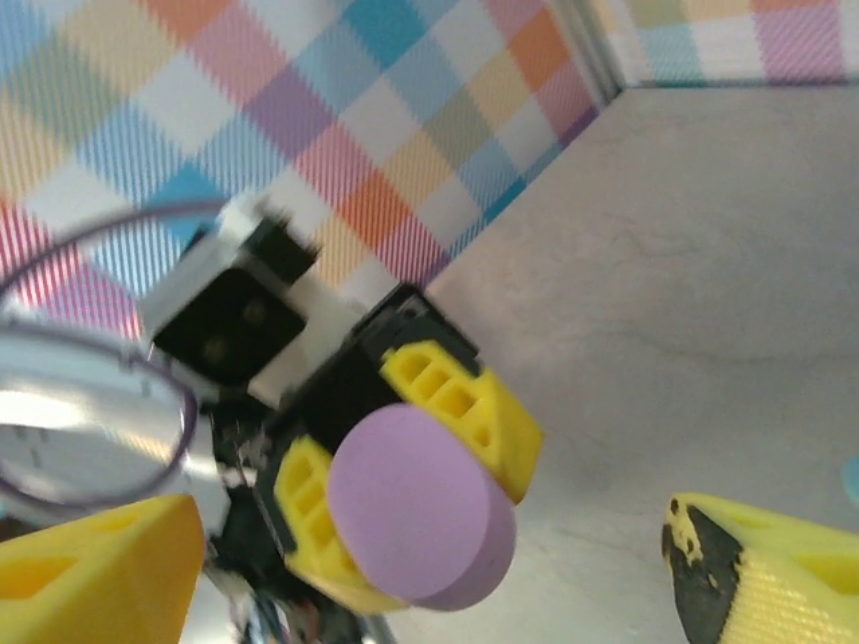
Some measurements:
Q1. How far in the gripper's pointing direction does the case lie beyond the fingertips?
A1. 0.033 meters

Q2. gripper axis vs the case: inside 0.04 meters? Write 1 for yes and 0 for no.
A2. 1

